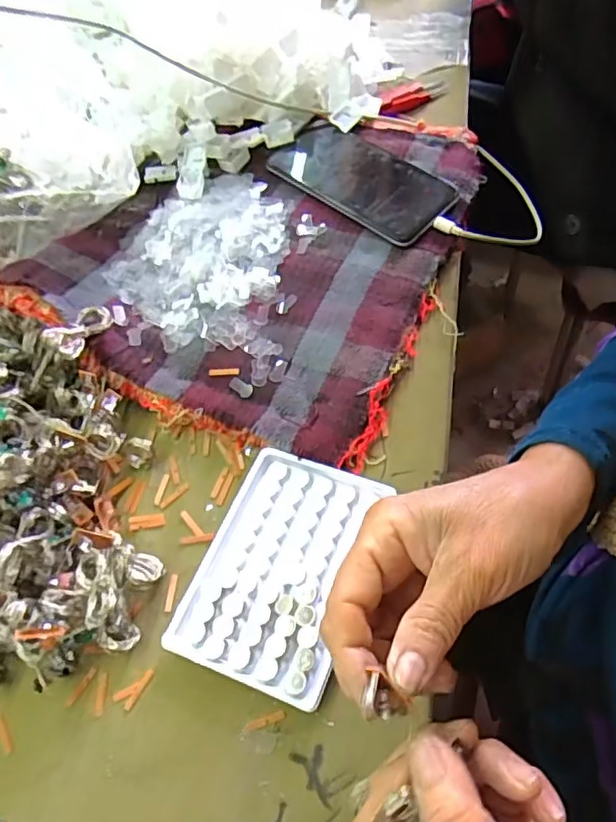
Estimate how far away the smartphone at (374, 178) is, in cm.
48.5
